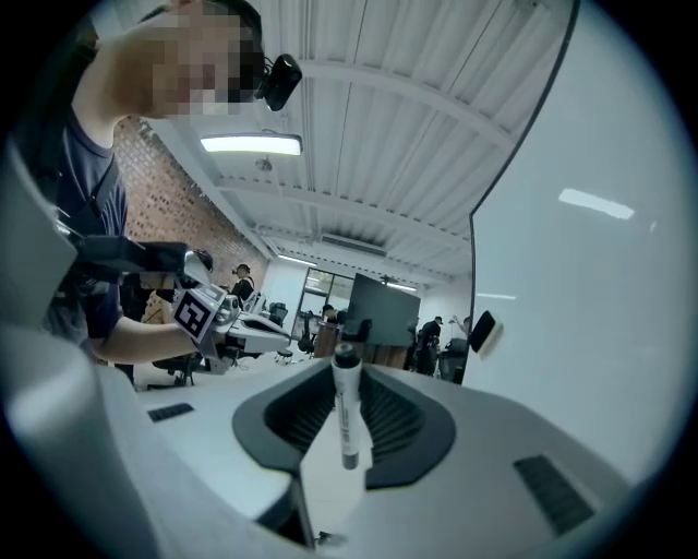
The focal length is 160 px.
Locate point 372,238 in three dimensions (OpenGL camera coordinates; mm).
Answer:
(483, 808, -3495)

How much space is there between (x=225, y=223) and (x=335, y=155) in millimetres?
2601

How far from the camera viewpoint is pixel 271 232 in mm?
3721

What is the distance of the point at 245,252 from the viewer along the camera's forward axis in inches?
149.94

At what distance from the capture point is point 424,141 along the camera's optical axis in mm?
1272

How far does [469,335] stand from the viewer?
435 mm

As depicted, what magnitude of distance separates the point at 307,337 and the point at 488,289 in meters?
3.11

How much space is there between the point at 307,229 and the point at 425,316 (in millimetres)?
4596

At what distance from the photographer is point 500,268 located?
345 millimetres

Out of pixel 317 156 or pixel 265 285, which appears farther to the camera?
pixel 265 285

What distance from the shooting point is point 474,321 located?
1.398 feet

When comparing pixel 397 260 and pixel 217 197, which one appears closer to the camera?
pixel 217 197

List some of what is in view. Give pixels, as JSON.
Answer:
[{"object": "dark cap", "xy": [347, 355]}]

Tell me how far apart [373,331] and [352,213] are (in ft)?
5.67

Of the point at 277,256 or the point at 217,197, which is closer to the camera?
the point at 217,197

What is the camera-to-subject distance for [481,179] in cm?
144.4

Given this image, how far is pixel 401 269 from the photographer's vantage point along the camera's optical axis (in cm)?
427.1

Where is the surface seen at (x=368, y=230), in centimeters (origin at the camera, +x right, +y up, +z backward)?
(36.1, 90.5, -323.7)
